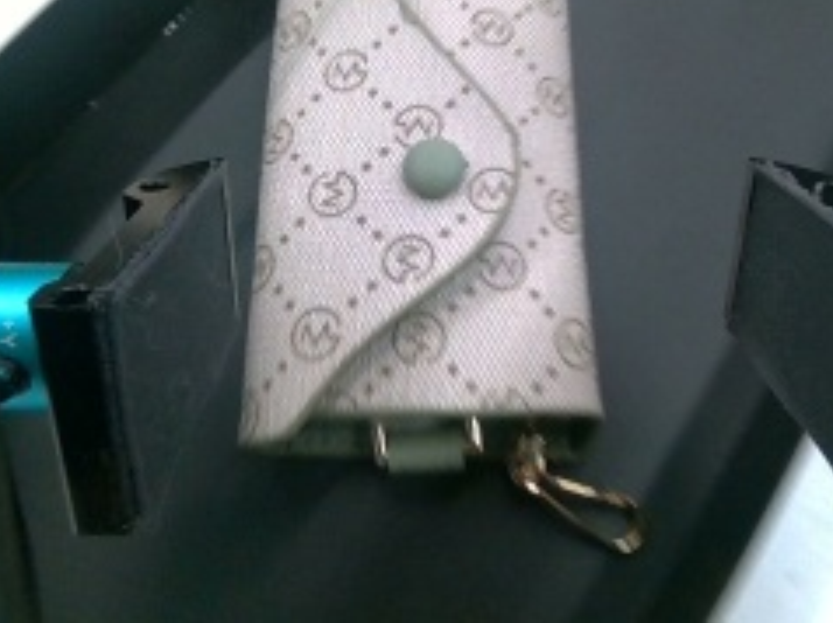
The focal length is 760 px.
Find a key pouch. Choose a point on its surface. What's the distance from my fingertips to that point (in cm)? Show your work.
Where the fingertips would meet: pixel (481, 253), depth ≈ 11.4 cm
Key pouch: pixel (418, 194), depth ≈ 12.3 cm
Ahead = object depth - fingertip depth = 12.3 - 11.4 = 0.9 cm
Right of the fingertips ≈ -0.9 cm
Down from the fingertips ≈ -0.9 cm
Total distance = √(ahead² + right² + down²) = √(0.9² + (-0.9)² + (-0.9)²) = 1.6 cm
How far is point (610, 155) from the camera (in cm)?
16.5
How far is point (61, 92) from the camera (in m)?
0.155
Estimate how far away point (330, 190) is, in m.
0.126
